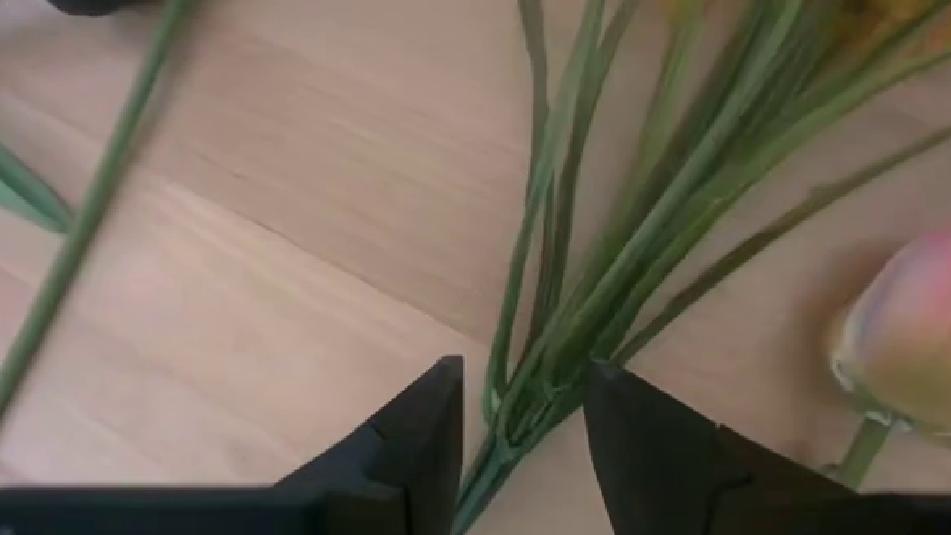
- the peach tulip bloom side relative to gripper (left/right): Right
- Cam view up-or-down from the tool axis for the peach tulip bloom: Up
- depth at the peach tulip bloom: 95 mm
